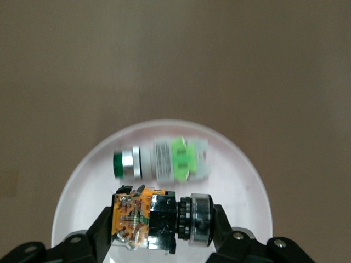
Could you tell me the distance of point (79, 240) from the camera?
0.109m

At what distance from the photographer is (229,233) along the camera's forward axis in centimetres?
11.4

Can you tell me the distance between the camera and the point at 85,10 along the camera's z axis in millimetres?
220

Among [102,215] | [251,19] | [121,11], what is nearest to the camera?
[102,215]

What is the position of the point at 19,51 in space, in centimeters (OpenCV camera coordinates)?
(-15.2, -8.0, 20.3)

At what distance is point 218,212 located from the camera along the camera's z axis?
140mm

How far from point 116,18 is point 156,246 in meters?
0.220

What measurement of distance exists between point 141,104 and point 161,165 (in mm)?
70

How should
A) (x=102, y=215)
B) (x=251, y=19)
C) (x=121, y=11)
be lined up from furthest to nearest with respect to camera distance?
1. (x=251, y=19)
2. (x=121, y=11)
3. (x=102, y=215)

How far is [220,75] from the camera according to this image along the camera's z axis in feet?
0.749

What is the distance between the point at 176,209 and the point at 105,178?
0.082m

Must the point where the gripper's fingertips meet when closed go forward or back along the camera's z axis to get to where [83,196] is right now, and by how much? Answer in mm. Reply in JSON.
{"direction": "forward", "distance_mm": 21}

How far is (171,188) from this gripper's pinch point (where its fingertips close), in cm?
3.8

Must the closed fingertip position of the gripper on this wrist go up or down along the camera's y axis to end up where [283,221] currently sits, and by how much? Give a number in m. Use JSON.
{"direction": "down", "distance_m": 0.025}

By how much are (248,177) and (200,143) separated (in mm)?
58

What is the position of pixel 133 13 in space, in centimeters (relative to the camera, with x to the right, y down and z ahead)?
(-4.6, -13.0, 22.7)

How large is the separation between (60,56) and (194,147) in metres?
0.160

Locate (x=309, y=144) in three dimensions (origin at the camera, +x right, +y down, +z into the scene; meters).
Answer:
(0.143, 0.011, 0.228)

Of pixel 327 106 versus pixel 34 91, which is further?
pixel 327 106

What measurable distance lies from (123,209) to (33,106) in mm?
137

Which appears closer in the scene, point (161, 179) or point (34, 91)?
point (161, 179)

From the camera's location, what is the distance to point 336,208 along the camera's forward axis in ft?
0.721

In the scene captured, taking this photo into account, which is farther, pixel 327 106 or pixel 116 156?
pixel 327 106

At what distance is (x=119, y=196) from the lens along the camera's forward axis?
0.143 m

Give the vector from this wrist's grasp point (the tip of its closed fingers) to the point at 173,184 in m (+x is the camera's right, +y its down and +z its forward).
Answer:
(0.007, -0.014, 0.037)

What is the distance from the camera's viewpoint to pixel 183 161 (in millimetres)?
180

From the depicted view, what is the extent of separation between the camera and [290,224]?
0.690 ft
